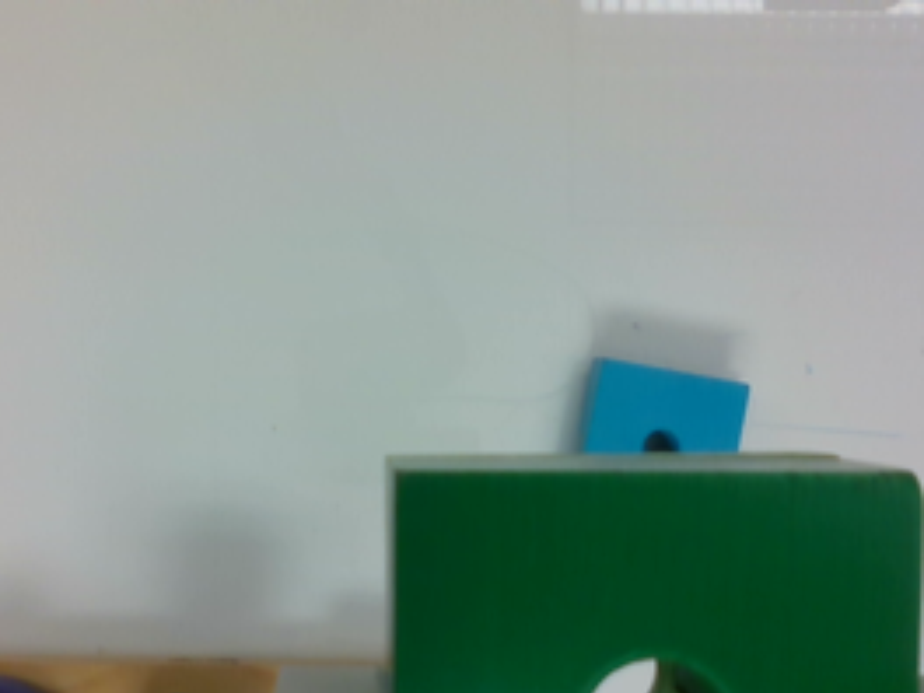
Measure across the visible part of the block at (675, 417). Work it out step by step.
Physical size ≈ 7.0 cm
Endpoints: (585, 402), (741, 428)
Size in the image = sqrt((741 - 585)^2 + (428 - 402)^2) = 158 px
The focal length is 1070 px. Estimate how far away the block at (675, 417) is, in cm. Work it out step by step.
Depth = focal length * physical size / size in the image = 1070 * 7.0 / 158 = 47.4 cm
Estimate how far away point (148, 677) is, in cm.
49.0
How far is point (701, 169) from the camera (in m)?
0.506
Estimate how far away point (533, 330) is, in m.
0.507
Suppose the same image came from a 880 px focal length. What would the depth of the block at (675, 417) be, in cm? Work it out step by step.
Depth = focal length * physical size / size in the image = 880 * 7.0 / 158 = 39.0 cm
